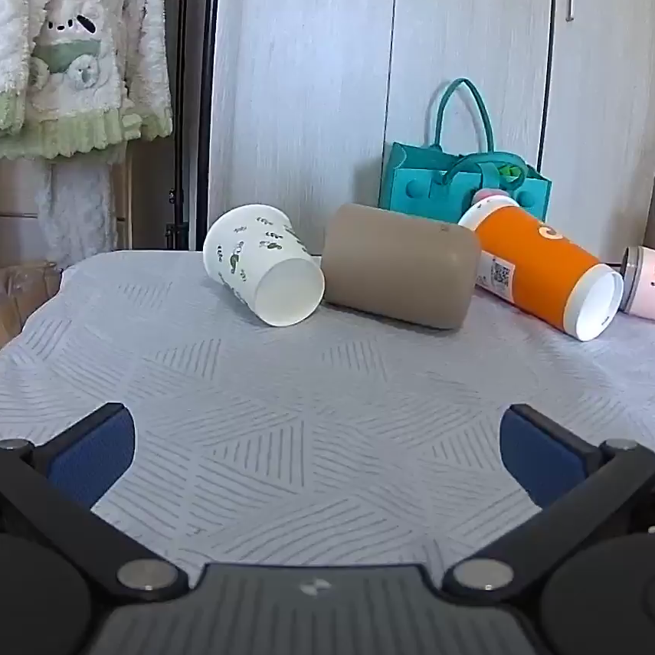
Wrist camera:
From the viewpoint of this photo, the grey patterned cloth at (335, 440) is 27.1 cm away.
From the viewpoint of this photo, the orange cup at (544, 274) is 41.4 cm away.
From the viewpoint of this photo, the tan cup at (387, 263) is 38.9 cm away.
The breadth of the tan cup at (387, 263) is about 7.3 cm.
